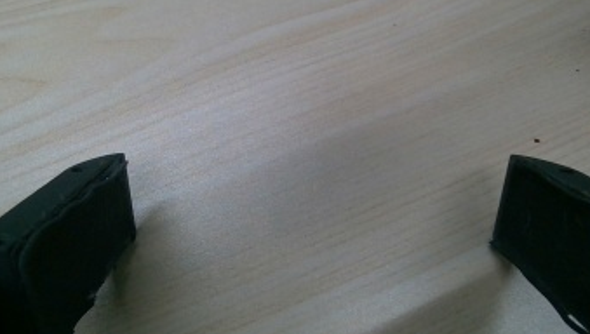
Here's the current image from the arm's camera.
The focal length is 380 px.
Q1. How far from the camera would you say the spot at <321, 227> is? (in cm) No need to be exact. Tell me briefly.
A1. Close to 11 cm.

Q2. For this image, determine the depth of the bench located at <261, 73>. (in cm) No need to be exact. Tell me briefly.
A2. Its depth is about 13 cm.

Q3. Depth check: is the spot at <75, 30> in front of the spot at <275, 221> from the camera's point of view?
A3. No.

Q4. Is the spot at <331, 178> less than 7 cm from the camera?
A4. No.

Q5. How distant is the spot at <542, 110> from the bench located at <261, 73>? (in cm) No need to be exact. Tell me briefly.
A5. My estimate is 10 cm.

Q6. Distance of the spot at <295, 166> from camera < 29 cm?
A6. Yes.

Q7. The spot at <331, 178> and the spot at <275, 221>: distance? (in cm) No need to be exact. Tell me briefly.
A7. About 2 cm, straight-line.

